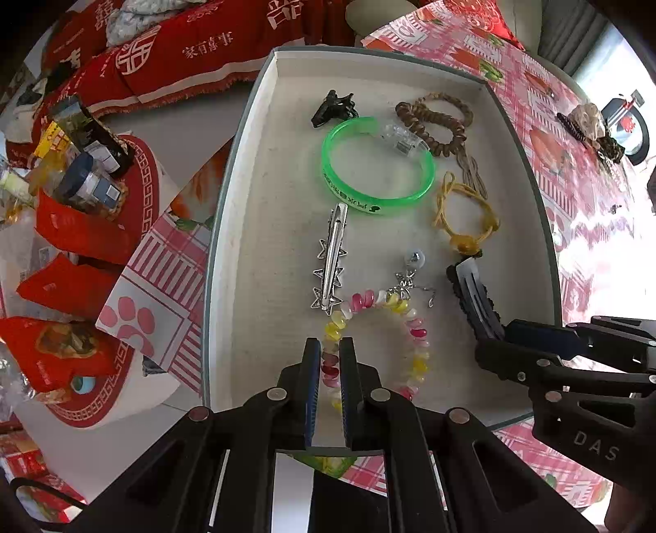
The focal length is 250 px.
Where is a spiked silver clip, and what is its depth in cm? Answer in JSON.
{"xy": [331, 252], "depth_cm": 14.0}
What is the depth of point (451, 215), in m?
0.154
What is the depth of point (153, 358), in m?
0.130
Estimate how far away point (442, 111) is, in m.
0.176
